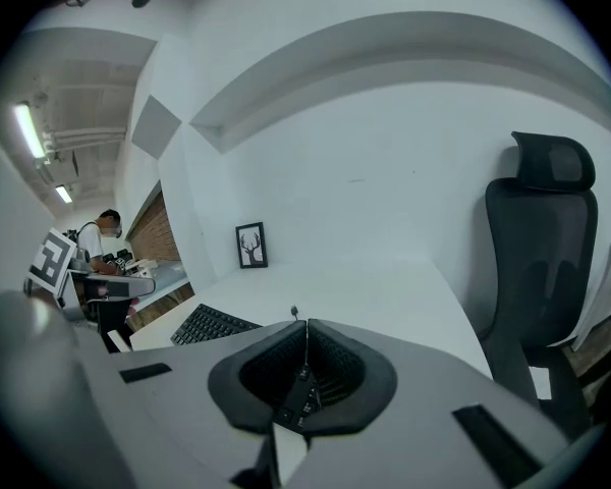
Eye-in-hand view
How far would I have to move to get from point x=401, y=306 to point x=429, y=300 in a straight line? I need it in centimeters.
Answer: 7cm
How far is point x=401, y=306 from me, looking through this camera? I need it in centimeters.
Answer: 27cm
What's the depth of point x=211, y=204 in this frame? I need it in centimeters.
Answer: 61cm
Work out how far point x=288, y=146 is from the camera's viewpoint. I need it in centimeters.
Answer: 51cm
